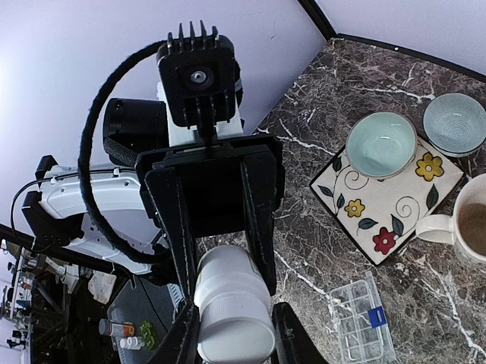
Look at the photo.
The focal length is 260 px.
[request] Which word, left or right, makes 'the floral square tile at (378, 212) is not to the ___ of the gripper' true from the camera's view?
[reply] Left.
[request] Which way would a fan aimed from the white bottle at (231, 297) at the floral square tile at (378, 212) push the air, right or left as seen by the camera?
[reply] Right.
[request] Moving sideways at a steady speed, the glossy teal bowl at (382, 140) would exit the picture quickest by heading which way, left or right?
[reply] Right.
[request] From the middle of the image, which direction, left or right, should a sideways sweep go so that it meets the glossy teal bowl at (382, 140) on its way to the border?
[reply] Right.
